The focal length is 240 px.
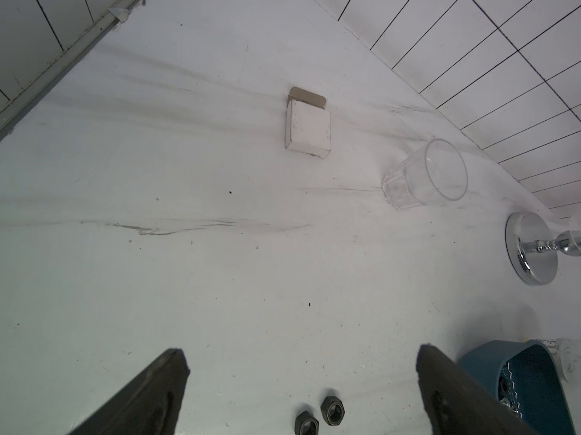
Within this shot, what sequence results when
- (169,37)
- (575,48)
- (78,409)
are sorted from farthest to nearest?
(575,48), (169,37), (78,409)

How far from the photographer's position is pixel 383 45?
0.452m

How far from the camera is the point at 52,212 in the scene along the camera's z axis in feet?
0.738

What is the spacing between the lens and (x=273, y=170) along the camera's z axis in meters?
0.322

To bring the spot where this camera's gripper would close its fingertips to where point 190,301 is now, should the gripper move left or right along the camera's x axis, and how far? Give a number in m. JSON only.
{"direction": "left", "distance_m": 0.104}

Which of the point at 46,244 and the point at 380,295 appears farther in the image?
the point at 380,295

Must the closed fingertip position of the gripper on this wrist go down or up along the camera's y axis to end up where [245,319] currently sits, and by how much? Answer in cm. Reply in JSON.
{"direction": "down", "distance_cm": 5.6}

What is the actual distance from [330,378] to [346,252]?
14.9cm

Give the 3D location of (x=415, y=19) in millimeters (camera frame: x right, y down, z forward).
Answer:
(207, -309, 405)

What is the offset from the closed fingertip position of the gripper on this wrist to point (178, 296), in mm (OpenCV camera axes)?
(-115, 25, 156)

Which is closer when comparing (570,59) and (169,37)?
(169,37)

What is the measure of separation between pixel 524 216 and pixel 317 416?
1.846 ft

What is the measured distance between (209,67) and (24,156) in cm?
21.0

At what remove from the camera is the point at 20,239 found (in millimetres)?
213

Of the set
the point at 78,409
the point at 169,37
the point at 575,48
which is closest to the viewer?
the point at 78,409

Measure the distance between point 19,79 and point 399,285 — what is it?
0.518m

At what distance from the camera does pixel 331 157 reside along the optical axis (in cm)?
36.5

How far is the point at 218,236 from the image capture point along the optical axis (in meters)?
0.278

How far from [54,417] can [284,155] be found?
326 millimetres

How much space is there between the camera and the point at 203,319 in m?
0.256

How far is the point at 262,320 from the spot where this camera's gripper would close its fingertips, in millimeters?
196

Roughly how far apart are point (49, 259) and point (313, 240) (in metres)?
0.268

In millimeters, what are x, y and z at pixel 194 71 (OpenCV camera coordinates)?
(-120, -170, 306)

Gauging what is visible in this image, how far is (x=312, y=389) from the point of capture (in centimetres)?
28.7

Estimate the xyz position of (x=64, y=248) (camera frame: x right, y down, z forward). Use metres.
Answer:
(-0.205, 0.026, 0.223)

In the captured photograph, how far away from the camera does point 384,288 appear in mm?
357

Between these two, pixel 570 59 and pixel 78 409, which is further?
pixel 570 59
